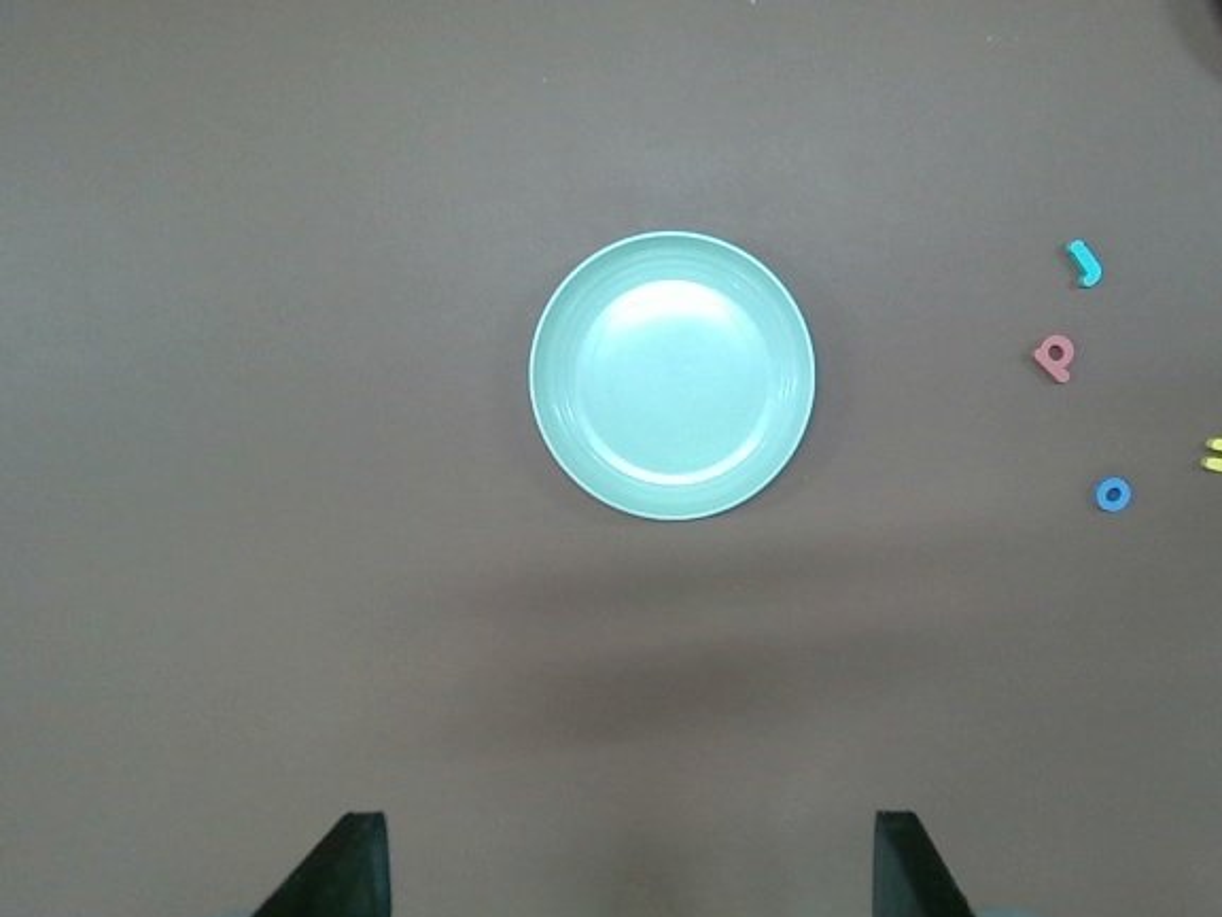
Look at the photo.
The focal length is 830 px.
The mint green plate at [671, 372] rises two centimetres from the tabletop.
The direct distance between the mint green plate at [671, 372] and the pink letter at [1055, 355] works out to twenty-eight centimetres.
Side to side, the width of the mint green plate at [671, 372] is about twenty centimetres.
